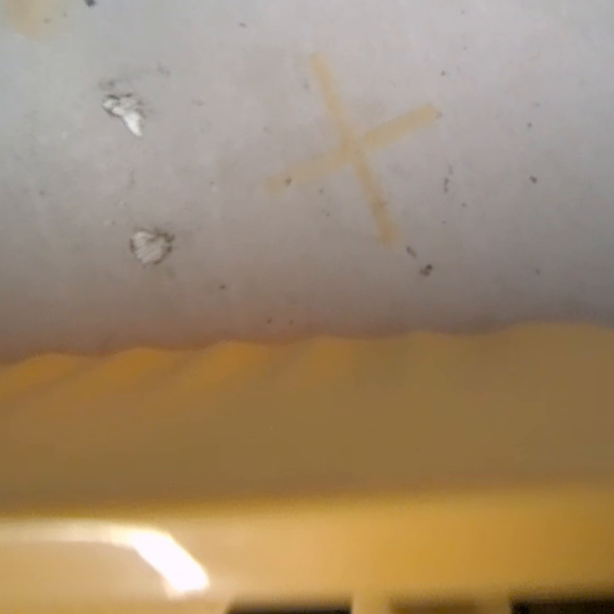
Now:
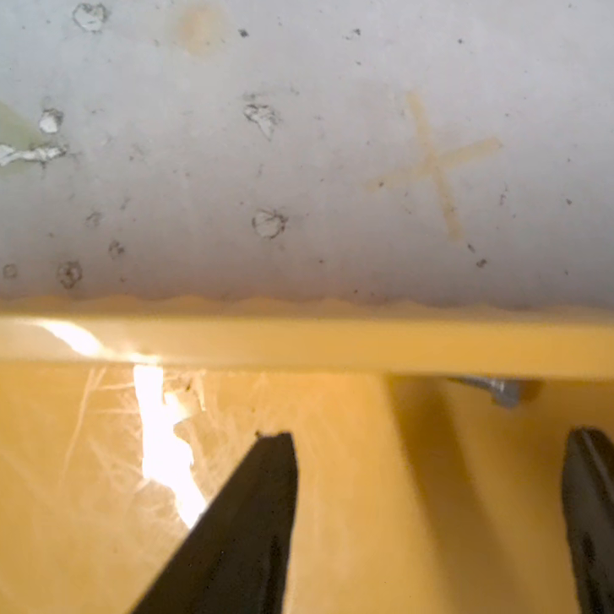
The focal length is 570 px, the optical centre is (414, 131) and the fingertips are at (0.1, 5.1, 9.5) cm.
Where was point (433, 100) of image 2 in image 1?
[345, 63]
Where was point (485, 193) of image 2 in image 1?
[423, 179]
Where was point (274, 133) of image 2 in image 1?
[145, 128]
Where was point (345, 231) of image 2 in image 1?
[248, 246]
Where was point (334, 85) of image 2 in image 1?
[213, 58]
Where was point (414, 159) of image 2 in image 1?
[327, 144]
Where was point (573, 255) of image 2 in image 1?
[545, 248]
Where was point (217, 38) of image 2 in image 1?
[57, 12]
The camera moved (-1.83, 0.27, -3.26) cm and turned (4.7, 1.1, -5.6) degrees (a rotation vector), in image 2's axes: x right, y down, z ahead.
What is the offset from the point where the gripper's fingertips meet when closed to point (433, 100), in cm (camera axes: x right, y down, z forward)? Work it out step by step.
Match in image 1: (345, 63)
Lens distortion: small
Corrected for the turn = (345, 63) rotated by (-4.7, -1.1, 5.6) degrees = (339, 103)
Disparity in x = 339 - 433 = -94 px
Pixels from centre = 339 - 414 = -75 px
Depth = (focal length · move right - pixels from centre · move ahead) / disparity = (570 · (-1.83) - (-75) · (-3.26)) / (-94) = (-1043.1 - 244.5) / (-94) = -1287.6 / (-94) = 13.7 cm
Right of the camera = (x - centre x) · depth / focal length = (433 - 414) · 13.7 / 570 = 0.5 cm
Down from the camera = (y - centre y) · depth / focal length = (100 - 131) · 13.7 / 570 = -0.7 cm
Offset = (right, down, depth) - fingertips = (0.5, -0.7, 13.7) - (0.1, 5.1, 9.5) = (0.4, -5.8, 4.2) cm
Would the fingertips close on that exact spot? no
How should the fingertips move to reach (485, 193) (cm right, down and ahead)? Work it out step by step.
Match in image 1: (423, 179)
Lens distortion: small
Corrected for the turn = (423, 179) rotated by (-4.7, -1.1, 5.6) degrees = (405, 227)
Disparity in x = 405 - 485 = -80 px
Pixels from centre = 405 - 414 = -9 px
Depth = (focal length · move right - pixels from centre · move ahead) / disparity = (570 · (-1.83) - (-9) · (-3.26)) / (-80) = (-1043.1 - 29.34) / (-80) = -1072.44 / (-80) = 13.4 cm
Right of the camera = (x - centre x) · depth / focal length = (485 - 414) · 13.4 / 570 = 1.7 cm
Down from the camera = (y - centre y) · depth / focal length = (193 - 131) · 13.4 / 570 = 1.5 cm
Offset = (right, down, depth) - fingertips = (1.7, 1.5, 13.4) - (0.1, 5.1, 9.5) = (1.6, -3.6, 3.9) cm
Would the fingertips close on that exact spot? no
